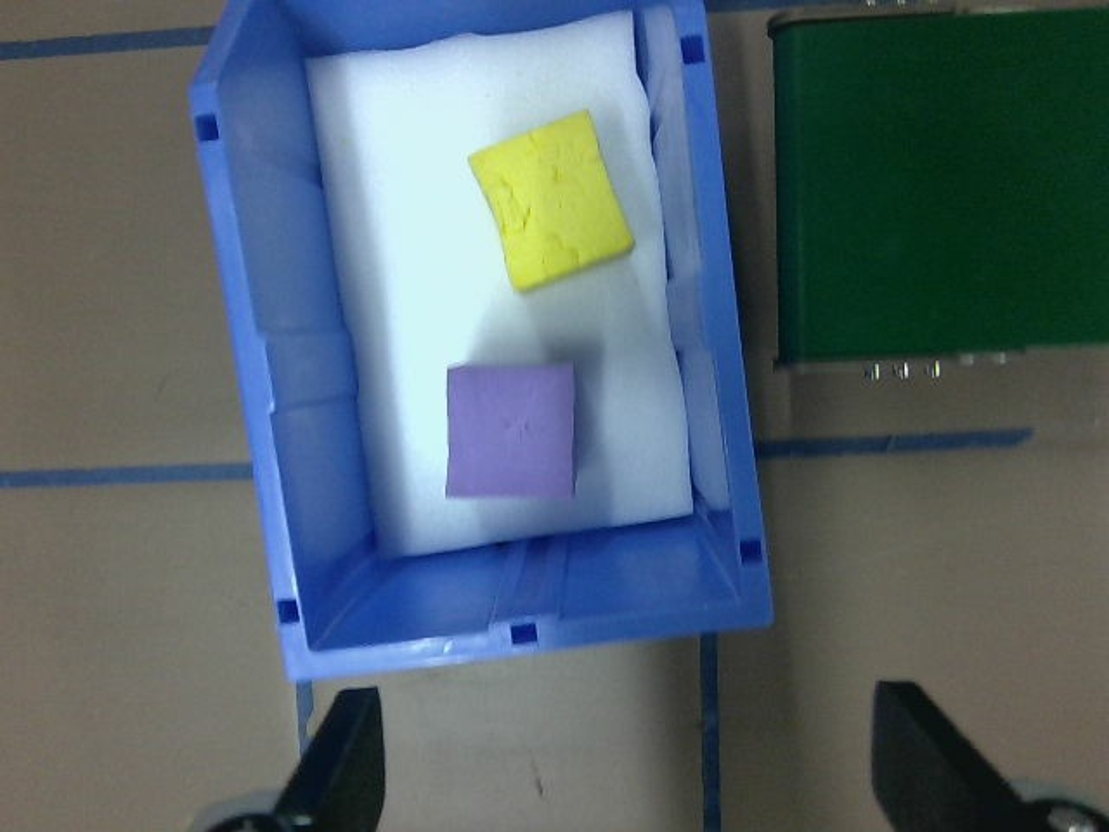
Quick one: is the purple block located at (512, 429) under 1in wide? (yes/no)
no
Need depth of the purple block located at (512, 429) from the camera. Reply in plain English.
Roughly 14.4in.
How far would I have to move to get from the yellow block located at (550, 198) to the purple block located at (512, 429) in a straight line? Reply in plain English.
Around 4.2in, point to point.
